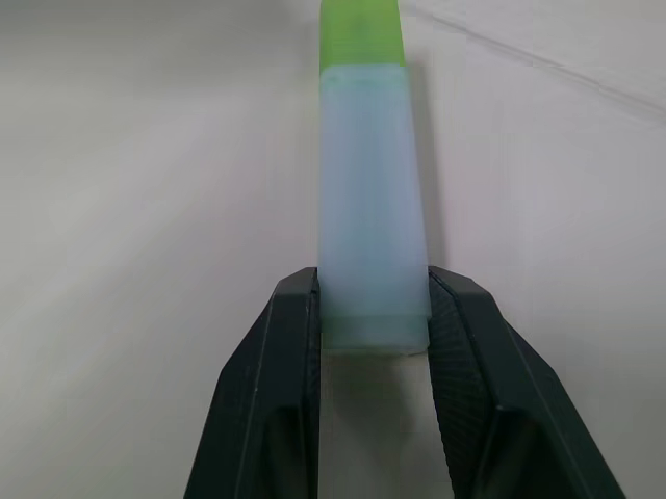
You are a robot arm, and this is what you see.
Depth reading at point (452, 241)? Answer in a sentence.
The distance between the camera and point (452, 241) comes out to 10.9 centimeters.
Tell me how far it is between point (438, 415) and point (452, 241). Answer in a sentence.
From point (438, 415) to point (452, 241) it is 4.8 centimeters.
Please give distance of point (459, 231) from point (528, 285). Answer in a sentence.
Taking depth into account, point (459, 231) and point (528, 285) are 2.2 centimeters apart.
In this picture, how far from the camera is point (476, 321)? Answer in a sentence.
The z-distance from the camera to point (476, 321) is 6.8 centimeters.
From this vantage point, how far off is point (455, 233)? Answer in a sentence.
Point (455, 233) has a depth from the camera of 11.0 centimeters.
Roughly how far is point (455, 233) from point (476, 321) in the actual scene? Answer in a sentence.
The actual distance between point (455, 233) and point (476, 321) is close to 4.6 centimeters.
Roughly how much farther back than point (438, 415) is point (528, 285)? Answer in a sentence.
The camera's distance to point (528, 285) is greater than its distance to point (438, 415) by 2.7 centimeters.
